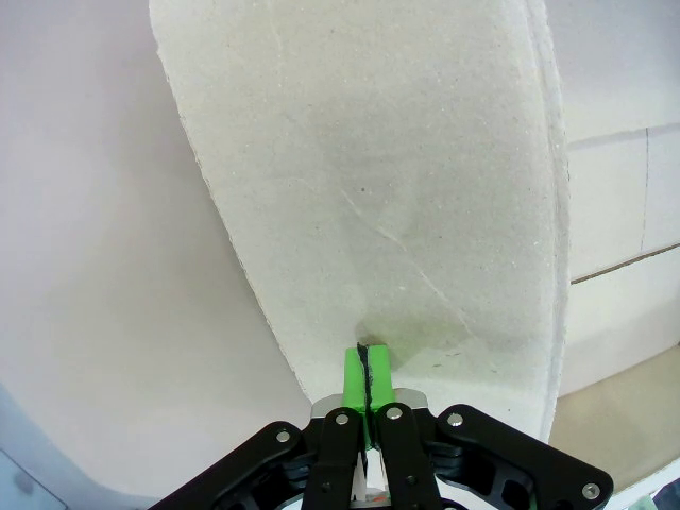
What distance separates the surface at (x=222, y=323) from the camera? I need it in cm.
Roughly 23.7 cm

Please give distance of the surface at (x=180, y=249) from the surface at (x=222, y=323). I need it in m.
Roughly 0.056 m

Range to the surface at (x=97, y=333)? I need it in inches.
Roughly 9.6 in

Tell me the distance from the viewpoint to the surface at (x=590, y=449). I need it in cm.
Roughly 22.8 cm

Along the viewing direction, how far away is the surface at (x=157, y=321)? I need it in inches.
Roughly 9.3 in

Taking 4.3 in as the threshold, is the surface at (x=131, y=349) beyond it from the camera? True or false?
True

